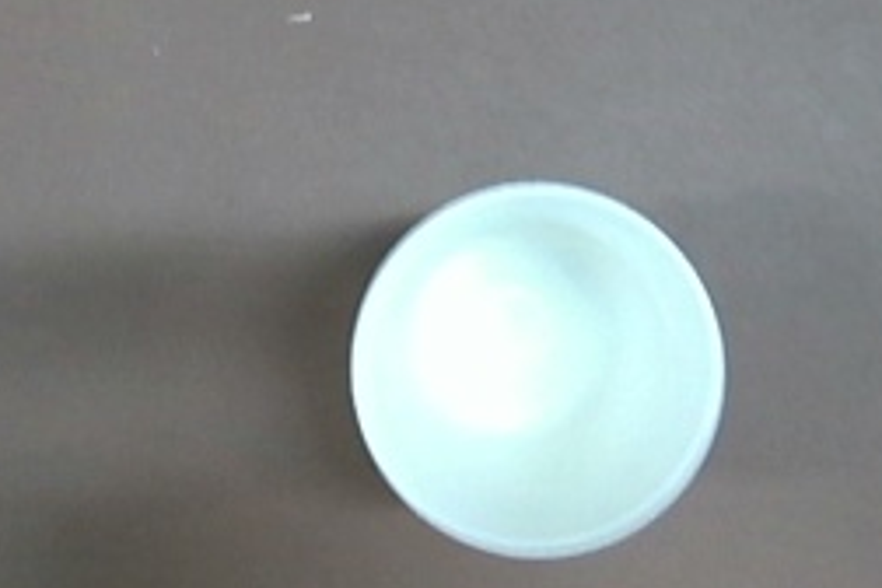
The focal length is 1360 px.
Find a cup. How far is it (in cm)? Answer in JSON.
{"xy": [540, 365], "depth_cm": 34.6}
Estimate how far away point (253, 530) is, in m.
0.359
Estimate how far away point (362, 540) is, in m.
0.358
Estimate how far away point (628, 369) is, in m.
0.327
